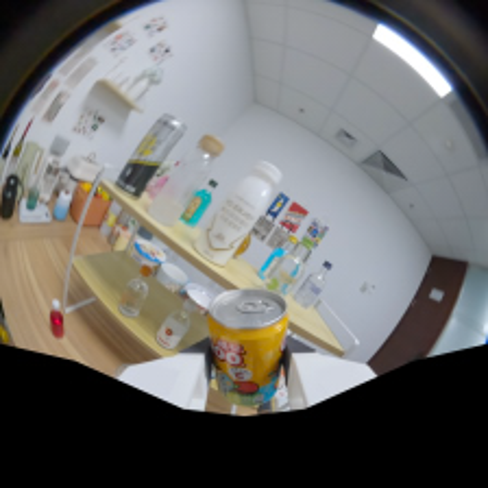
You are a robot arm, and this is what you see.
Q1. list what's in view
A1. A drink can, a tall black and silver can, several glass and plastic bottles, tins, a two-level wooden shelf, wall pictures, a ceiling light and a dark door.

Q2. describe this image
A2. A fisheye wrist-camera view of a gripper at a drink can, with a tilted-looking wooden shelf of bottles and cans behind it in a white-walled room.

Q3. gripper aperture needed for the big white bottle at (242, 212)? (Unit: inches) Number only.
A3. 1.7

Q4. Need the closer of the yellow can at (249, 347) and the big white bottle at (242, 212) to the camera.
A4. yellow can

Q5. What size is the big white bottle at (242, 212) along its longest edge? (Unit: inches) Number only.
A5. 5.6

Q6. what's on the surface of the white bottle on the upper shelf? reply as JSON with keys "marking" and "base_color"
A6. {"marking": "printed lettering", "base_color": "white"}

